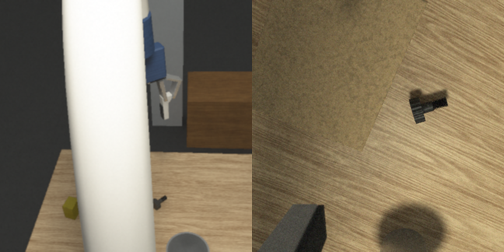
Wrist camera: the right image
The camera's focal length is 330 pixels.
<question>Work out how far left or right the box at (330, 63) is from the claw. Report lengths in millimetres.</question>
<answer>Left: 64 millimetres</answer>
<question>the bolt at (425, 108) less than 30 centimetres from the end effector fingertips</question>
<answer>Yes</answer>
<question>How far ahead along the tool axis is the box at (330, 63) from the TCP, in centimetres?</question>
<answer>Approx. 13.4 centimetres</answer>
